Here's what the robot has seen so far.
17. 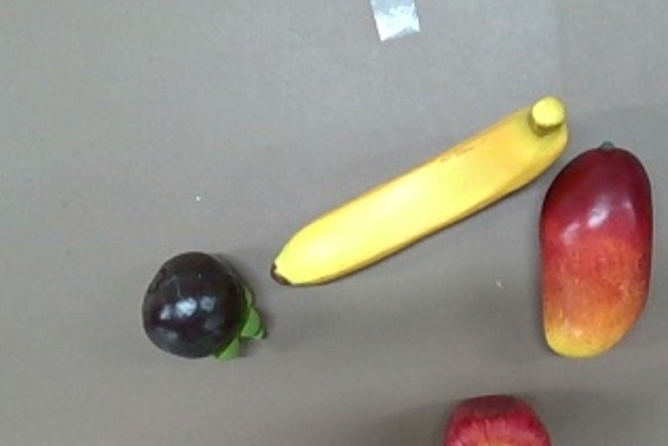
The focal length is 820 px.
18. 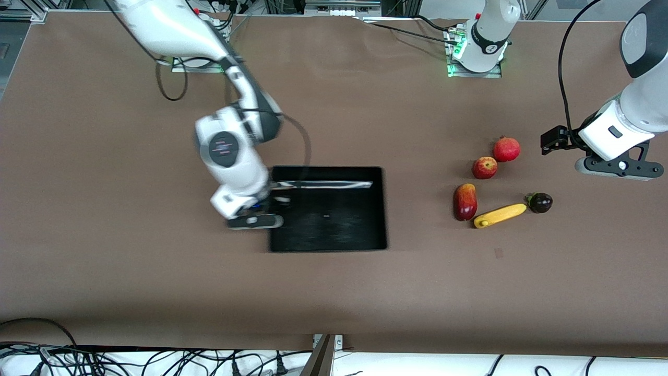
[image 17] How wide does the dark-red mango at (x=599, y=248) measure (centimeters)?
6.1 cm
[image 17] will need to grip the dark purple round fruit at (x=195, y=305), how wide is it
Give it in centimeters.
6.0 cm
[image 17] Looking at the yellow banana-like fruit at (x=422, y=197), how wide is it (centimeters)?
3.6 cm
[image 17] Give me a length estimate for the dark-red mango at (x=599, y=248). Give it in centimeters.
11.5 cm
